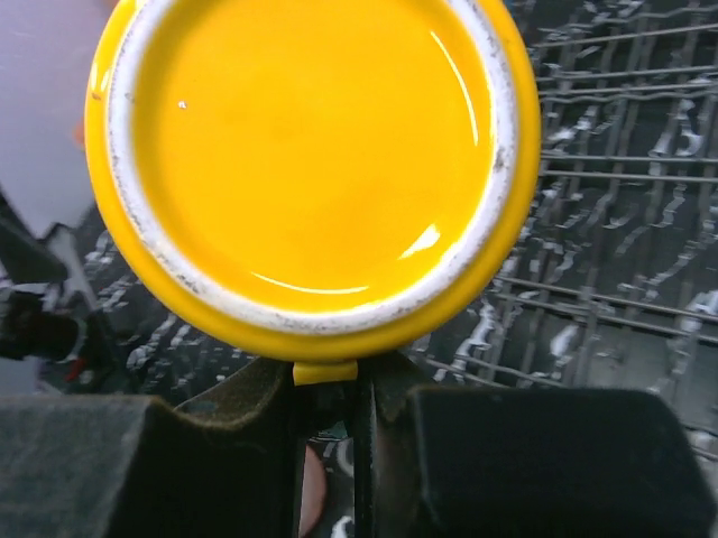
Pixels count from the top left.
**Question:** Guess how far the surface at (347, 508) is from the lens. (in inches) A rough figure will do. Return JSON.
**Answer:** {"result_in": 14}

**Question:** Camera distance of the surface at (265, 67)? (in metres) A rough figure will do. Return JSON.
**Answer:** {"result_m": 0.08}

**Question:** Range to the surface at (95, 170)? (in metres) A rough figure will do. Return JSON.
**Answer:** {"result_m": 0.08}

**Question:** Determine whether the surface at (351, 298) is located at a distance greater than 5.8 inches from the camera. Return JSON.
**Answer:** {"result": false}

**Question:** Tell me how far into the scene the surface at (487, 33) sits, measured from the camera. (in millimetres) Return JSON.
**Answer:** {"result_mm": 73}

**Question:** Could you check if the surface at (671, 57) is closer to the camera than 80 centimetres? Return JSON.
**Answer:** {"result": true}

